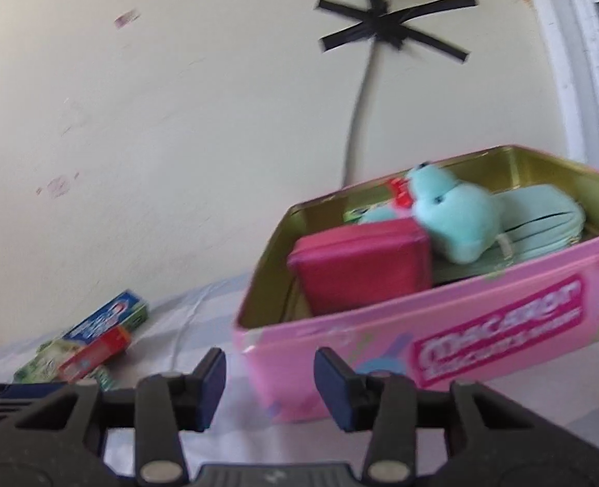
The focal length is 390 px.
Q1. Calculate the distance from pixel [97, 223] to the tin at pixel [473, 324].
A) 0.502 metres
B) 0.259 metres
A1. A)

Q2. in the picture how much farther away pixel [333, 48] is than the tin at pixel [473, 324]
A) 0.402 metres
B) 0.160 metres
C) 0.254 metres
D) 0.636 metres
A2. C)

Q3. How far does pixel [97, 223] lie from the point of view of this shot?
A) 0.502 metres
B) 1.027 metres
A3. A)

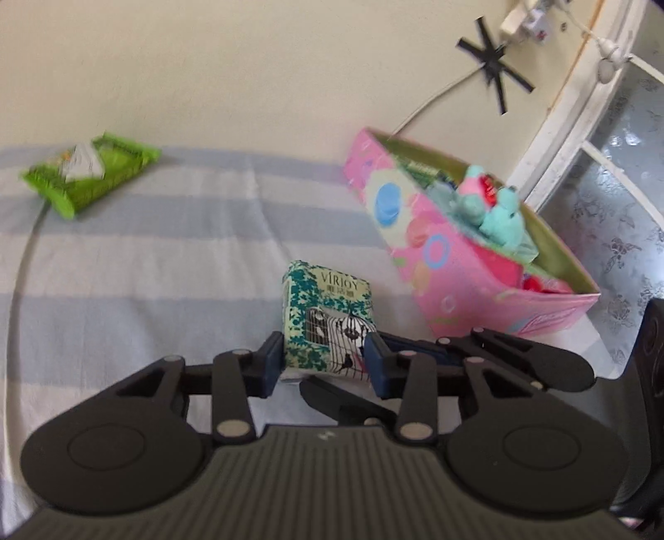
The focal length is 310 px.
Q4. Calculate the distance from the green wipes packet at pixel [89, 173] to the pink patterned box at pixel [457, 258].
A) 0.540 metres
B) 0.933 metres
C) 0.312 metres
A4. C)

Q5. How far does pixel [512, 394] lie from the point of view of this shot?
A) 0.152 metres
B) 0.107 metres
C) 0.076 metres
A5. C)

